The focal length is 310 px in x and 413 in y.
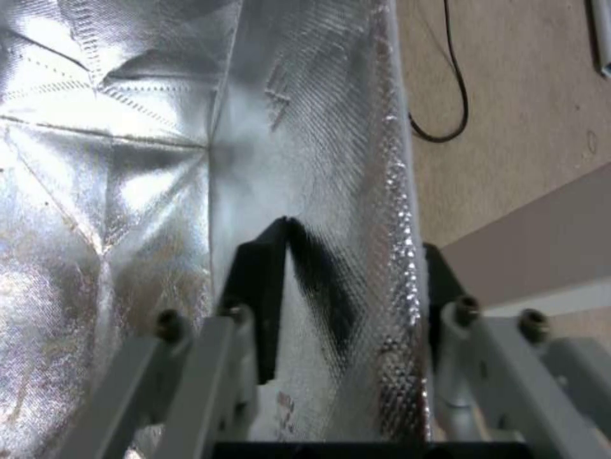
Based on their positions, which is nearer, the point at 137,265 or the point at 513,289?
the point at 513,289

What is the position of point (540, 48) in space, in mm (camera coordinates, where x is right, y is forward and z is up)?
(530, 698, 312)

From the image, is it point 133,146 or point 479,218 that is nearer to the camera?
point 133,146

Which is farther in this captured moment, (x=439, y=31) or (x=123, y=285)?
(x=439, y=31)

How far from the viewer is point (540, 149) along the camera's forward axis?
24.18 inches

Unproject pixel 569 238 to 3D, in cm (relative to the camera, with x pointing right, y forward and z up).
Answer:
(14.7, 17.2, -0.3)

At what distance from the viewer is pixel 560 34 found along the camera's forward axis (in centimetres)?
75.2

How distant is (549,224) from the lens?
185 mm

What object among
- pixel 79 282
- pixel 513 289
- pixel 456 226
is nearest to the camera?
pixel 513 289

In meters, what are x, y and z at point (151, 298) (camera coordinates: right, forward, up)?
(-0.152, 0.300, -0.049)

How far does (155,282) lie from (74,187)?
0.345ft

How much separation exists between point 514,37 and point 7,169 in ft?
2.84

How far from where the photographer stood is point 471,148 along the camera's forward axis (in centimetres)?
53.1

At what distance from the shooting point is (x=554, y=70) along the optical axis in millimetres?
701

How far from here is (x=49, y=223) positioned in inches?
11.33

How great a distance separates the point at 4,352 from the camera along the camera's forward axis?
0.26 metres

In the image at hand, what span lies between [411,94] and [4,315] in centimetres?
54.0

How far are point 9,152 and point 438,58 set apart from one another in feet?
1.97

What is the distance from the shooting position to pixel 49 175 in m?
0.29

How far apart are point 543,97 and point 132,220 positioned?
31.35 inches

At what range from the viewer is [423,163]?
1.580ft

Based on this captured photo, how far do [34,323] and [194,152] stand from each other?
0.19 m

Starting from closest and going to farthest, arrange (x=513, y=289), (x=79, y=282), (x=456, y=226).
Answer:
(x=513, y=289), (x=79, y=282), (x=456, y=226)
